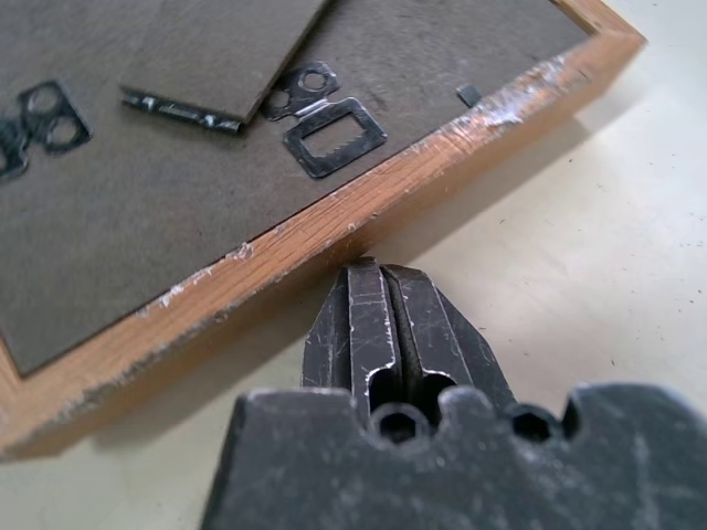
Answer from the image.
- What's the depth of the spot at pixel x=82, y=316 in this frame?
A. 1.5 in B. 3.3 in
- B
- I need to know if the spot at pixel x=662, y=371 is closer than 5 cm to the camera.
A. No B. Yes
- A
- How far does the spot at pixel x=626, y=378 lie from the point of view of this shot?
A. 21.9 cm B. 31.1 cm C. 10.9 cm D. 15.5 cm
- C
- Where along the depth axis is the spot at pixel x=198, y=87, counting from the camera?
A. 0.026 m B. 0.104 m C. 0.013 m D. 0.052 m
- B
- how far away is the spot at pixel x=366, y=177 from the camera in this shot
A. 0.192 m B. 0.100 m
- B
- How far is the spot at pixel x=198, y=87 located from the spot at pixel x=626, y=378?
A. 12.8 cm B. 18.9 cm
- A
